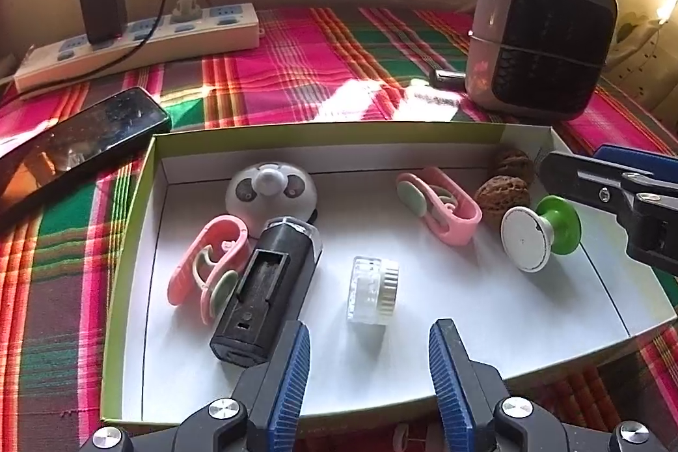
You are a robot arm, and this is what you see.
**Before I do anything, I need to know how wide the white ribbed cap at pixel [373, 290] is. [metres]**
Roughly 0.018 metres

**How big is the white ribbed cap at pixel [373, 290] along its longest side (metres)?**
Roughly 0.027 metres

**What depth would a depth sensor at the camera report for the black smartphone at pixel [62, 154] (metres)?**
Roughly 0.203 metres

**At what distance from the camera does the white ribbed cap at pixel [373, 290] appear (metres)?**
Roughly 0.152 metres

